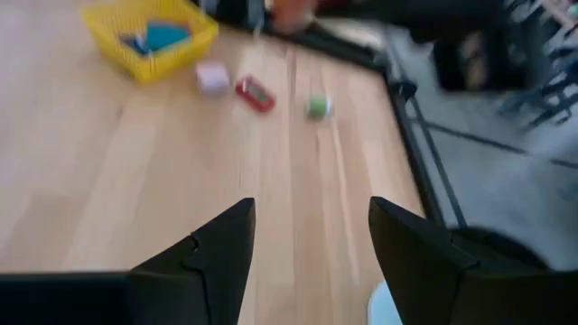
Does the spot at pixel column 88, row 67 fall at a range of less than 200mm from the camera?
No
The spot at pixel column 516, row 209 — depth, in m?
2.114m, roughly.
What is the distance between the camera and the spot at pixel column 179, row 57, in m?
The camera is 0.428m from the spot at pixel column 179, row 57.
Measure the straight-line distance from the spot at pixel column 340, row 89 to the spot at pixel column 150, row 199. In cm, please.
Close to 41.5cm.
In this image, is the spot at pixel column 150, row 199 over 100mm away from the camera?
Yes
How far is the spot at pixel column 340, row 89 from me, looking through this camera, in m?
Its depth is about 0.595m.
